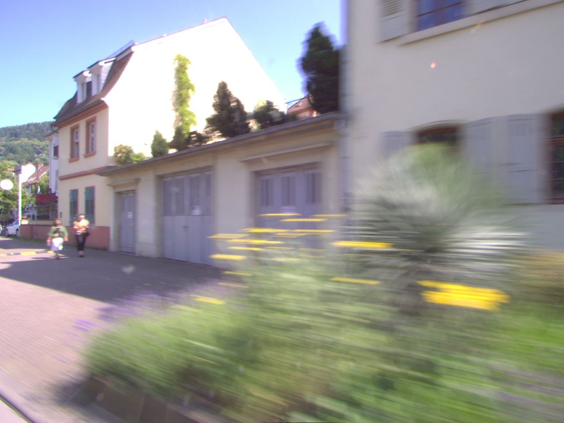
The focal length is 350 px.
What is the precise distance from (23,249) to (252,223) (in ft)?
48.3

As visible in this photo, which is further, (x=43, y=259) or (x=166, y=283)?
(x=43, y=259)

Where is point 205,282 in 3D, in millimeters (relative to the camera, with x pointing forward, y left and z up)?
(8489, 1843, -1664)

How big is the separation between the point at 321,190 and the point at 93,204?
15.3 metres

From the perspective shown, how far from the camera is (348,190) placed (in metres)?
7.41

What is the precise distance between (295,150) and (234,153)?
2685 millimetres

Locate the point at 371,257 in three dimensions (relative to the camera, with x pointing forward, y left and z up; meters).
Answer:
(2.63, -0.69, -0.34)

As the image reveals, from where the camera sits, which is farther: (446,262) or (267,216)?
(267,216)

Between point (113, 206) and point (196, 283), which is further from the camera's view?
point (113, 206)

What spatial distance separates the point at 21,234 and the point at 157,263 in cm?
2582

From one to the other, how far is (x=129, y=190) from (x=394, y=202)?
52.6 ft

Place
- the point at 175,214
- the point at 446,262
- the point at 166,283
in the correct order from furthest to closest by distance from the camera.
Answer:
the point at 175,214 > the point at 166,283 > the point at 446,262

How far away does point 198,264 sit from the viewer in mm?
11647

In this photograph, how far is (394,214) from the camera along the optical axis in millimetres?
2608

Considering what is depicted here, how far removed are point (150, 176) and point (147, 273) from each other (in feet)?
18.5

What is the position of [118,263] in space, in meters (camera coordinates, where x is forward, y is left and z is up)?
(12.27, 5.63, -1.72)

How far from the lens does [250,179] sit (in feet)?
32.4

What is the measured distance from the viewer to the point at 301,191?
8744 mm

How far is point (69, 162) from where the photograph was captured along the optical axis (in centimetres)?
2133

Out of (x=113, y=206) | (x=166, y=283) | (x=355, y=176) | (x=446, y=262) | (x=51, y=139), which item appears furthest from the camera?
(x=51, y=139)

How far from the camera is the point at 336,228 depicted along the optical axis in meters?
7.70

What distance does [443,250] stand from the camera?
2475 mm

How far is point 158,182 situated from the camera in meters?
13.9
